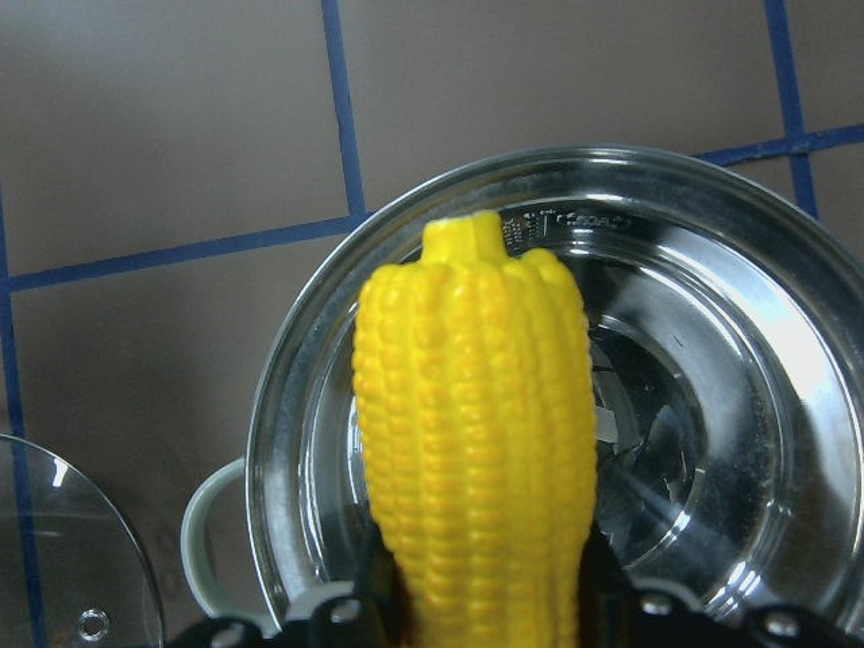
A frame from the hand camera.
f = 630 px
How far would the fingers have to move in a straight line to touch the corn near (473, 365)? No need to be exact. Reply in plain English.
Around 2 in, I'd say.

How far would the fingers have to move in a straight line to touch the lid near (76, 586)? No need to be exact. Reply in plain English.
Around 14 in, I'd say.

